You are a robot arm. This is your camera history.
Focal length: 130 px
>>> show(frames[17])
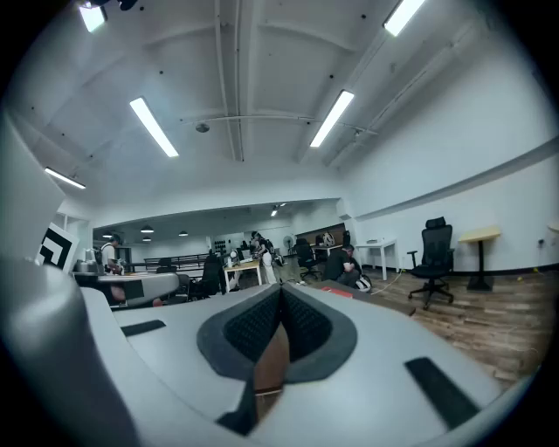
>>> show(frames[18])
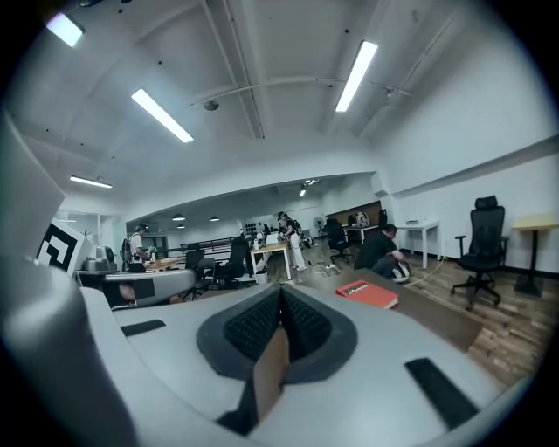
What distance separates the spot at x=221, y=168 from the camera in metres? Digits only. 2.69
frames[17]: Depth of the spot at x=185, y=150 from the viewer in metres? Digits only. 2.41
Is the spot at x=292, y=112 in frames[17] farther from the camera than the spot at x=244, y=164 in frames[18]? No
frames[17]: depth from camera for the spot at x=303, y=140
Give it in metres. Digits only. 2.72
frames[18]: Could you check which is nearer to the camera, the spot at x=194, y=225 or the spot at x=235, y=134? spot at x=235, y=134
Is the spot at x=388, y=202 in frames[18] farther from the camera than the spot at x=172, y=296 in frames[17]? Yes
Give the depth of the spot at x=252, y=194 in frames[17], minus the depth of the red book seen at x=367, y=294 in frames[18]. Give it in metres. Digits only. 2.43
